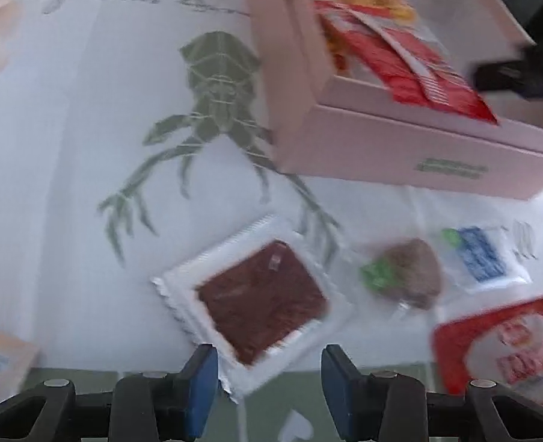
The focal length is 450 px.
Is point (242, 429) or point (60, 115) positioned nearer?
point (242, 429)

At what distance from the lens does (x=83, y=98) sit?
220mm

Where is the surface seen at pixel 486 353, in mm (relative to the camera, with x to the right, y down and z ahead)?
(112, 67, 208)

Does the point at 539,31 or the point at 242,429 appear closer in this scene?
the point at 242,429

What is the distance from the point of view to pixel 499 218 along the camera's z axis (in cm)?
27.2

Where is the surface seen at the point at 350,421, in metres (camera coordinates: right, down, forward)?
(0.018, 0.046, 0.096)

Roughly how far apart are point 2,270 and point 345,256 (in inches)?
6.30

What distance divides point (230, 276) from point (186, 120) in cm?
8.9

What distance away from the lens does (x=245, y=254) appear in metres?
0.203

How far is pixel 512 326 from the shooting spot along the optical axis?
0.218 m

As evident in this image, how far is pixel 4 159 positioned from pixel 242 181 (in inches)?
4.70

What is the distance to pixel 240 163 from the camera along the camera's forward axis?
227 millimetres

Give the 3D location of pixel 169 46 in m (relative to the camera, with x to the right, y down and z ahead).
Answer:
(-0.061, -0.107, 0.256)

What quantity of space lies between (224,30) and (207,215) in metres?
0.141

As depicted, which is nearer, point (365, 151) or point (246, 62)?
point (365, 151)

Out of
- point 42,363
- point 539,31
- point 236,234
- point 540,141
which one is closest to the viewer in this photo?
point 42,363

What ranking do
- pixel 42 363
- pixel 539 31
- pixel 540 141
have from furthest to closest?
pixel 539 31 → pixel 540 141 → pixel 42 363

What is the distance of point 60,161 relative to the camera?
19.8 cm

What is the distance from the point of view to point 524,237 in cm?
27.4

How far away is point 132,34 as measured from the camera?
9.96 inches

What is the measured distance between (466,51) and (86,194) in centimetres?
33.2

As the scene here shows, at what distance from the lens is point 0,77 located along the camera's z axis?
0.691 feet

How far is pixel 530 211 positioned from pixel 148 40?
284 mm
